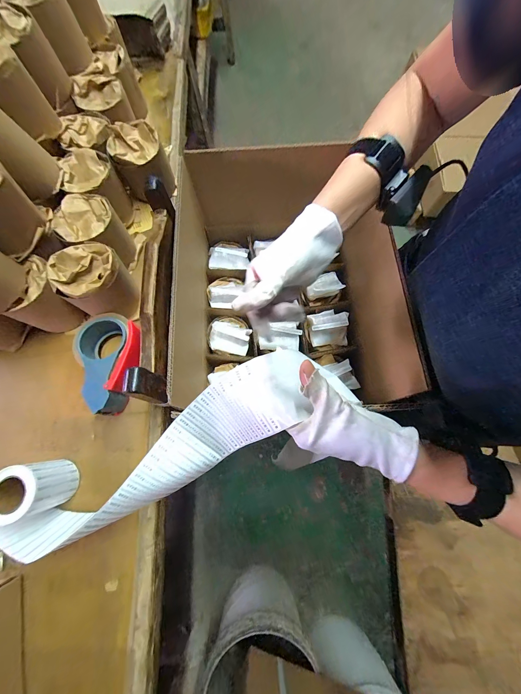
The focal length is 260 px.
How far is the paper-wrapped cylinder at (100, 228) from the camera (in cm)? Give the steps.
Edge pixels: (52, 215), (136, 248)
True size ≈ 16.5 cm
Apparent size = sqrt((136 - 52)^2 + (248 - 215)^2) = 90 px
Depth = focal length * true size / apparent size = 260 * 16.5 / 90 = 47.7 cm
